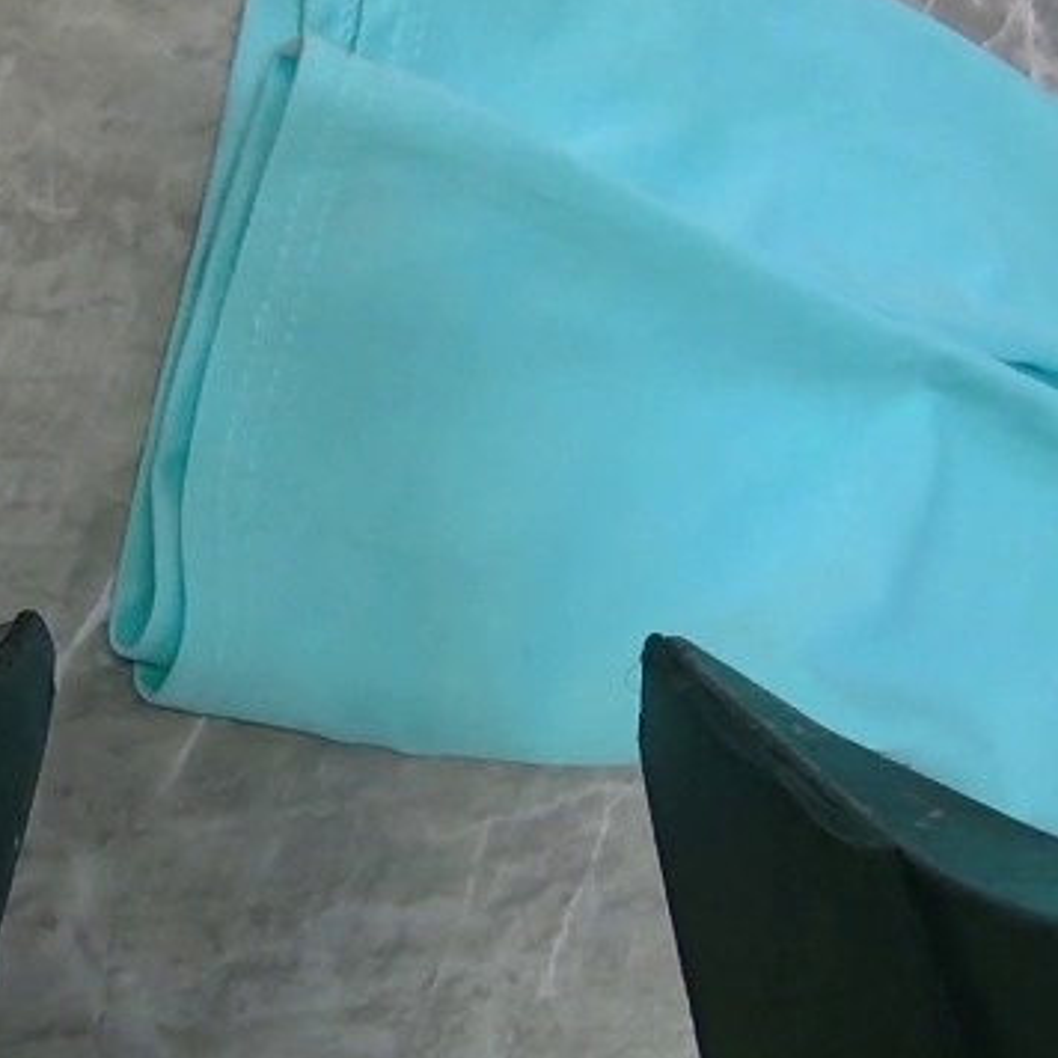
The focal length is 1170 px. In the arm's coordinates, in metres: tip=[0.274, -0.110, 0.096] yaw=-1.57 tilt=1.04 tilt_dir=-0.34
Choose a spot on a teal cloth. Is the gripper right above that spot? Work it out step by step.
Teal cloth: pixel (646, 286)
Where the gripper would land: (162, 636)
Error right in the picture ≈ 0.115 m
Error up in the picture ≈ 0.081 m
Picture right, in the arm's axes = (cos(yaw), sin(yaw)) = (cos(-1.57), sin(-1.57)) = (0.001, -1.000)
Picture up, in the arm's axes = (-sin(yaw), cos(yaw)) = (1.000, 0.001)
Move = error right × picture right + error up × picture up = 0.115 × (0.001, -1.000) + 0.081 × (1.000, 0.001) = (0.081, -0.115) m
Target = tip + move = (0.274, -0.110) + (0.081, -0.115) = (0.355, -0.225) m
Distance to move = √(0.081² + (-0.115)²) = 0.141 m
Lined up (within 0.02 m)? 0.141 ≥ 0.02, so no
